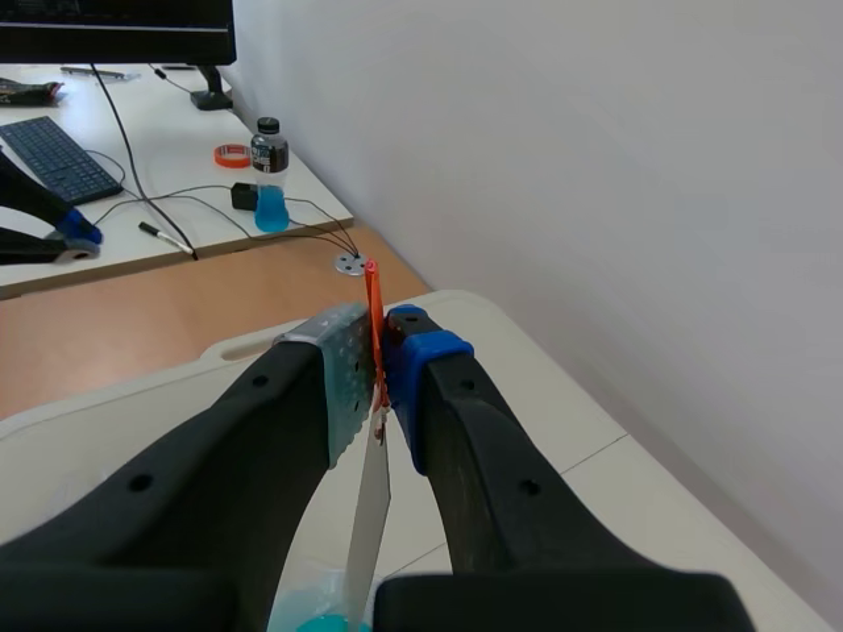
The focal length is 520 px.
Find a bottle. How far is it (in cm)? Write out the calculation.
Pixel: (270, 152)
Edge pixels: (269, 117), (271, 232)
Size in pixels = √((271 - 269)² + (232 - 117)²) = 115 px
Real size ≈ 22.3 cm
Distance = focal length × real size / size in pixels = 520 × 22.3 / 115 = 100.8 cm
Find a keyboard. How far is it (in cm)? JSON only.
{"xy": [62, 165], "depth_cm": 107.0}
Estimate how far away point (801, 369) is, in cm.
51.3
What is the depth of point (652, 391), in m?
0.665
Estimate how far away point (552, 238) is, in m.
0.732
